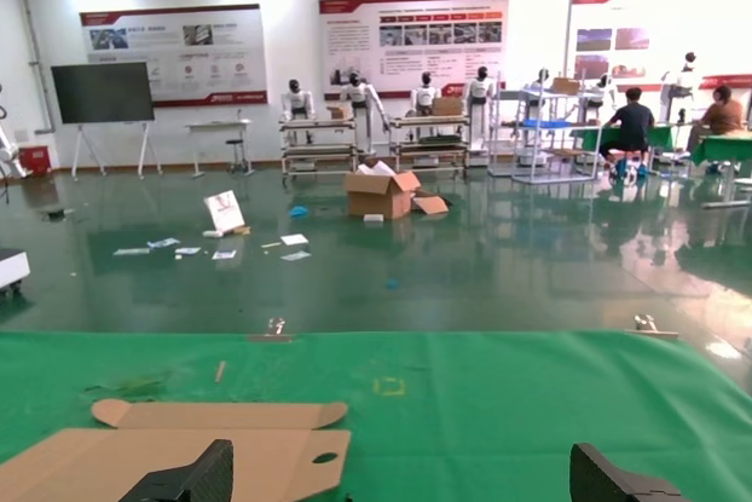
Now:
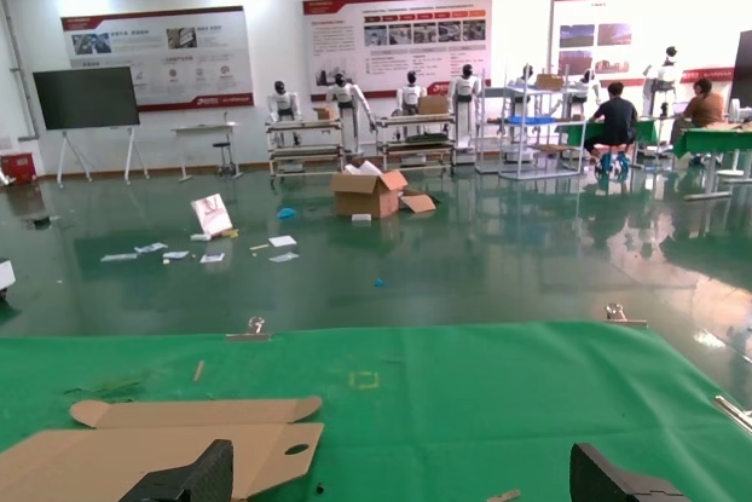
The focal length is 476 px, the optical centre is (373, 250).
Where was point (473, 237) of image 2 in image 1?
[484, 240]
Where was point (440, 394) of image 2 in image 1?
[468, 404]
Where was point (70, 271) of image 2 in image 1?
[83, 264]
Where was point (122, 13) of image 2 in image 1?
[140, 10]
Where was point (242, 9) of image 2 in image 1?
[258, 7]
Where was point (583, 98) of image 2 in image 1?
[599, 103]
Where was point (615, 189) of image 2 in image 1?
[630, 195]
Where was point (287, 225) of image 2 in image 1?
[298, 224]
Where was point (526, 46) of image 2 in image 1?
[542, 49]
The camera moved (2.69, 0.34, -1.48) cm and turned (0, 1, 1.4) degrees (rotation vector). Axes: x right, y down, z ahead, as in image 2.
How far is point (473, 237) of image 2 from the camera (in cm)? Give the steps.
Same point in image 1: (484, 240)
Lens distortion: small
With the camera's turn undone = (484, 240) rotated by (0, -1, -1.4) degrees = (475, 237)
Shift in x = 475 - 473 = 2 px, too small to triangulate
Depth by eye ~ 403.8 cm
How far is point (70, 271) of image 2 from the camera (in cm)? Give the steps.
Same point in image 1: (83, 264)
Lens distortion: small
With the camera's turn undone = (83, 264) rotated by (0, -1, -1.4) degrees = (72, 271)
Shift in x = 72 - 70 = 2 px, too small to triangulate
Depth by eye ~ 346.8 cm
